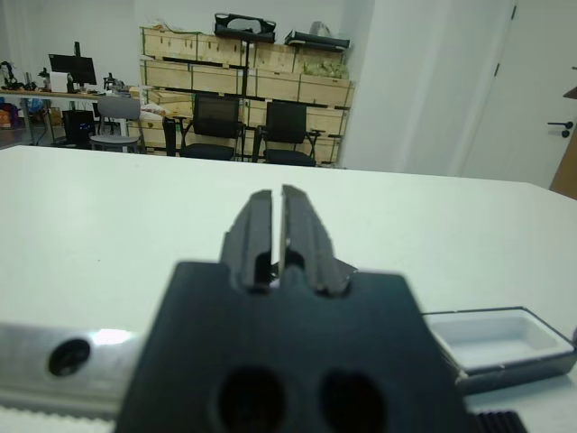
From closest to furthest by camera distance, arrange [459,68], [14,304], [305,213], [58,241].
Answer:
1. [305,213]
2. [14,304]
3. [58,241]
4. [459,68]

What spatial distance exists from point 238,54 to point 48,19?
2.682m

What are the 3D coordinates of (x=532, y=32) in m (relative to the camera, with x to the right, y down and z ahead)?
(1.984, -1.421, 1.920)

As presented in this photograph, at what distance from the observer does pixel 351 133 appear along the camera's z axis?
8.929 feet

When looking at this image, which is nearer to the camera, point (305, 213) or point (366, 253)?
point (305, 213)

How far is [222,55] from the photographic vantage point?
105.23 inches

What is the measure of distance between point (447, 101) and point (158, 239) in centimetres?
298.7

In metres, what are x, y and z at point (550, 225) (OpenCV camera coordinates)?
(0.510, 0.015, 0.476)

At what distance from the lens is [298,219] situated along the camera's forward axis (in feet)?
0.282

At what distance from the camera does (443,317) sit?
20.5 cm

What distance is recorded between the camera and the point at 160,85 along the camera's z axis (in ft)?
8.790

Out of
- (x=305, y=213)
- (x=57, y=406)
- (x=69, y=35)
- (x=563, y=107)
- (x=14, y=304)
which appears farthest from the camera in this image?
(x=69, y=35)

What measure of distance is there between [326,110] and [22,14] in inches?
159.28

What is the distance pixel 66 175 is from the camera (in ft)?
1.420

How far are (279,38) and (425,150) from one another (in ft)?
6.257

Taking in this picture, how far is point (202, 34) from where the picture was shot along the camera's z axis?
2639 mm

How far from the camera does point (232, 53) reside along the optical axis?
267.7 cm

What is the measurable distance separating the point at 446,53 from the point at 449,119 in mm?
567

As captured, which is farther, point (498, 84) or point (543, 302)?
point (498, 84)

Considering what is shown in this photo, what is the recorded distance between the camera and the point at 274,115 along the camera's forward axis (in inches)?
101.77

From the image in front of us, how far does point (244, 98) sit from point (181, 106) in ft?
2.143

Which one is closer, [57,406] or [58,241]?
[57,406]

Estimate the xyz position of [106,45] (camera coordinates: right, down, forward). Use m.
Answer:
(-2.072, -2.157, 3.290)
